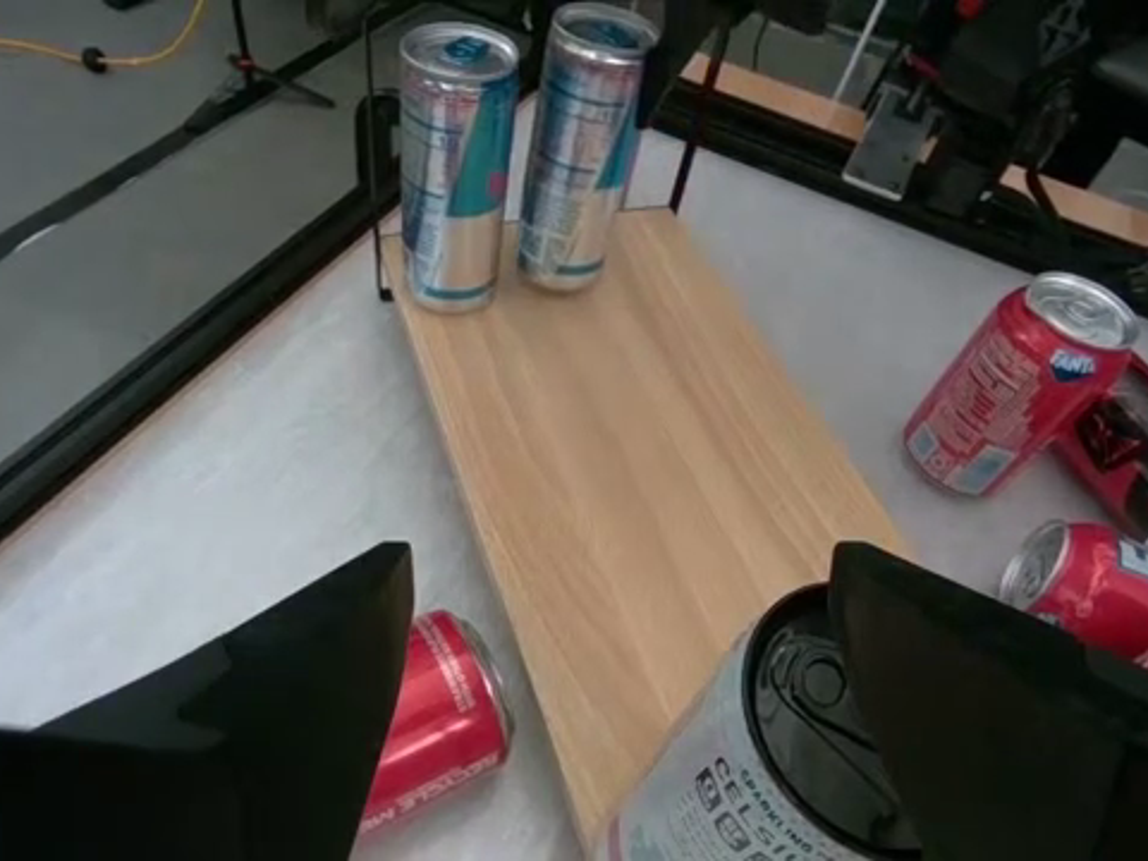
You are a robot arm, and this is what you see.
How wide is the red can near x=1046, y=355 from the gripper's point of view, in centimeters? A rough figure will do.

6 centimeters.

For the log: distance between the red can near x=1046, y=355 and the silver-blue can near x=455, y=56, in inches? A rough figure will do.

12 inches.

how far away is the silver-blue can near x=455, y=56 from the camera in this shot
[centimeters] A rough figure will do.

34 centimeters.

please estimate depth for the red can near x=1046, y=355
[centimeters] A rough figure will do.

37 centimeters.

